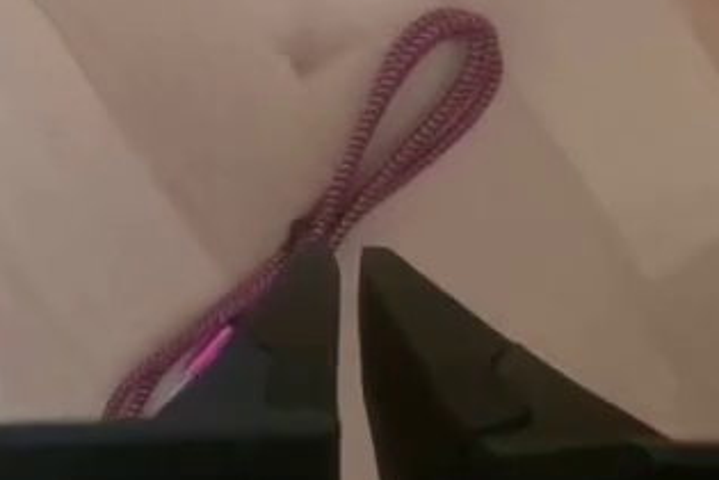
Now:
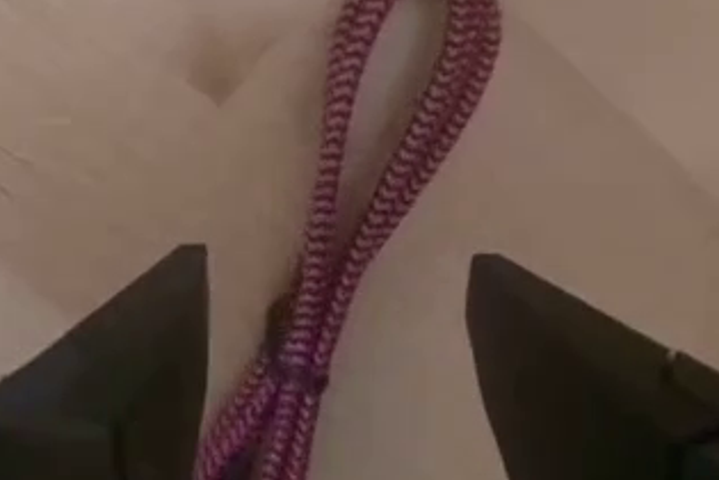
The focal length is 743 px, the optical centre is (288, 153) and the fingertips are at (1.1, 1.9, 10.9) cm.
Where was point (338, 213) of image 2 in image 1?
[356, 172]
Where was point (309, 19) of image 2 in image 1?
[373, 39]
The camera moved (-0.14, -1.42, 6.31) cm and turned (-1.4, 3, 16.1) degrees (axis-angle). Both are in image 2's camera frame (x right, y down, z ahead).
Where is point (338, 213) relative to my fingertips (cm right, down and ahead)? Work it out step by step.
In image 1: (356, 172)
Lens distortion: small
With the camera's turn undone = (356, 172) rotated by (1.4, -3, -16.1) degrees = (317, 140)
Parallax in y = 140 − 213 = -73 px
Pixels from centre = 140 − 153 = -13 px
Depth = (focal length × move down − pixels from centre × move ahead) / parallax = (743 × (-1.42) − (-13) × 6.31) / (-73) = (-1055.06 − (-82.03)) / (-73) = -973.03 / (-73) = 13.3 cm
Right of the camera = (x − centre x) × depth / focal length = (338 − 288) × 13.3 / 743 = 0.9 cm
Down from the camera = (y − centre y) × depth / focal length = (213 − 153) × 13.3 / 743 = 1.1 cm
Offset = (right, down, depth) − fingertips = (0.9, 1.1, 13.3) − (1.1, 1.9, 10.9) = (-0.2, -0.8, 2.4) cm
Is that point where the fingertips would close? no
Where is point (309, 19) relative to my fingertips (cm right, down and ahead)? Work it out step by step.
In image 1: (373, 39)
Lens distortion: small
With the camera's turn undone = (373, 39) rotated by (1.4, -3, -16.1) degrees = (297, 7)
Parallax in x = 297 − 309 = -12 px
Pixels from centre = 297 − 288 = 9 px
Depth = (focal length × move right − pixels from centre × move ahead) / parallax = (743 × (-0.14) − 9 × 6.31) / (-12) = (-104.02 − 56.79) / (-12) = -160.81 / (-12) = 13.4 cm
Right of the camera = (x − centre x) × depth / focal length = (309 − 288) × 13.4 / 743 = 0.4 cm
Down from the camera = (y − centre y) × depth / focal length = (19 − 153) × 13.4 / 743 = -2.4 cm
Offset = (right, down, depth) − fingertips = (0.4, -2.4, 13.4) − (1.1, 1.9, 10.9) = (-0.7, -4.3, 2.5) cm
Is that point where the fingertips would close? no
